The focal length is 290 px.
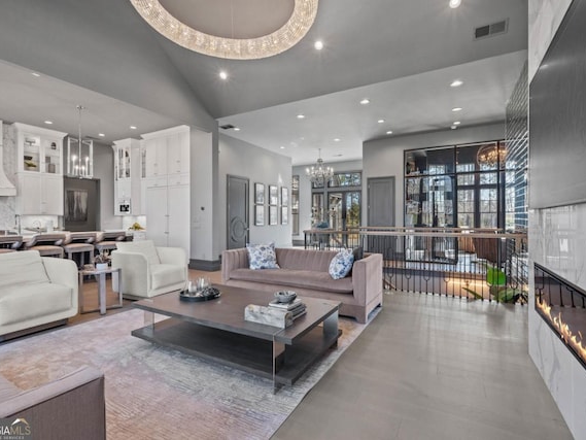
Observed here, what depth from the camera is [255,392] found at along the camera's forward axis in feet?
6.80

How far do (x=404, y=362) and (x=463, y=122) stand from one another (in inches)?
255

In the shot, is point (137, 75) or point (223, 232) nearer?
point (137, 75)

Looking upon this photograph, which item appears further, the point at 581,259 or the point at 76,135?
the point at 76,135

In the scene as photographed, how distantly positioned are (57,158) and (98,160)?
113 cm

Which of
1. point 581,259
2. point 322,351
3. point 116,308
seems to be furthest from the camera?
point 116,308

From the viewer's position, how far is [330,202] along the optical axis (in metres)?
12.2

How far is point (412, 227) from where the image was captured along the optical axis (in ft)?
25.9

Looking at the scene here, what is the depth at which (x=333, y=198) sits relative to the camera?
39.8 ft

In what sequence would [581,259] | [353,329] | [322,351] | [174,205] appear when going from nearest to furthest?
1. [581,259]
2. [322,351]
3. [353,329]
4. [174,205]

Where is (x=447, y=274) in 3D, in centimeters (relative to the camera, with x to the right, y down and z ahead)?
(341, 120, 635)

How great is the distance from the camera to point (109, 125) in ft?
22.2

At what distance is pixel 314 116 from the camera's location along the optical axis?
6.58 metres

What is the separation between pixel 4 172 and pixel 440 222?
420 inches

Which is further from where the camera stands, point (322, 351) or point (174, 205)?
point (174, 205)

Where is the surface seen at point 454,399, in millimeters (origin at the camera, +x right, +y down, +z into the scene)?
(1122, 1242, 1994)

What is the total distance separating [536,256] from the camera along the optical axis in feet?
8.16

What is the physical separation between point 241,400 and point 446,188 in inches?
298

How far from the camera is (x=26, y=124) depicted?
6.70 m

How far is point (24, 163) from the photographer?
271 inches

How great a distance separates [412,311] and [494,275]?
1500 mm

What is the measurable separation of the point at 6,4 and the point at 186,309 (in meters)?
4.78

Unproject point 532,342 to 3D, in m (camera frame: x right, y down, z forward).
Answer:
(2.09, 1.06, 2.49)
